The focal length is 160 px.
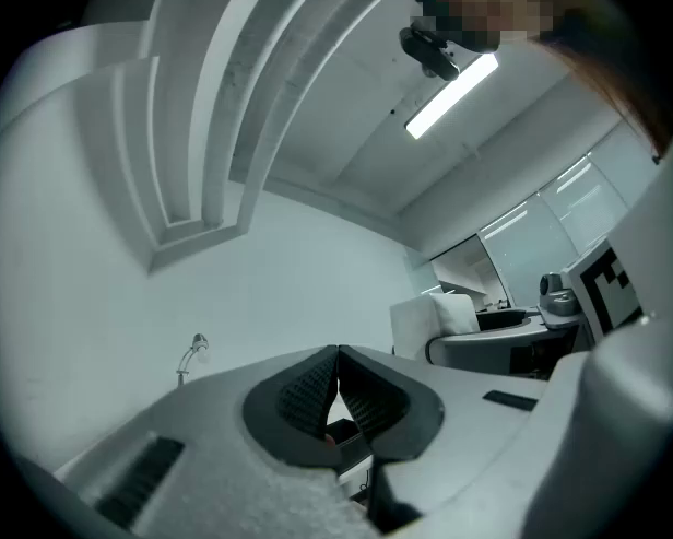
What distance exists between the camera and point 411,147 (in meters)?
2.016

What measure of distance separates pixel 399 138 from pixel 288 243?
2.205 meters

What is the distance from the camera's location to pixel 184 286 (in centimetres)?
70.1

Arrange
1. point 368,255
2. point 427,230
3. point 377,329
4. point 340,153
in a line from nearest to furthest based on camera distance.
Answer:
point 377,329
point 368,255
point 340,153
point 427,230

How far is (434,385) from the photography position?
55mm

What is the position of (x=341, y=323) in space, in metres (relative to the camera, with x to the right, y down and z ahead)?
(0.036, 0.389, 1.164)

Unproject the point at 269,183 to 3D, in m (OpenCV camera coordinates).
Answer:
(-0.764, -0.983, 1.668)

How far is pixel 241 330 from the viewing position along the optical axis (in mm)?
788

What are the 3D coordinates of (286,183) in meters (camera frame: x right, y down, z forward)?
(-0.610, -1.061, 1.836)

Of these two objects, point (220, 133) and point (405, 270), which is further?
point (405, 270)

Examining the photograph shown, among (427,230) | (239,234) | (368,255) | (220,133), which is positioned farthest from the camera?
(427,230)

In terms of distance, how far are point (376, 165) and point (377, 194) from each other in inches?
22.18

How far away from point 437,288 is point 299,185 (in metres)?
2.433

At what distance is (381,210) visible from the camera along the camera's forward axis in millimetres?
2880

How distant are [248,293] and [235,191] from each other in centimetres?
88.9

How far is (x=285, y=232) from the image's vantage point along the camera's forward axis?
1274 mm

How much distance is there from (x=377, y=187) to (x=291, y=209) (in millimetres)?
1874

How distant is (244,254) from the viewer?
992 millimetres

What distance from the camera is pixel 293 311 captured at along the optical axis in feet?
3.306

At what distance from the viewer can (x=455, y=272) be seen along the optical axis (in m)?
3.771

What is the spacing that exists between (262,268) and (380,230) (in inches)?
81.31

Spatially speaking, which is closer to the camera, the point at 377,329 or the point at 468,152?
the point at 377,329

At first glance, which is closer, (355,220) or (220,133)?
(220,133)
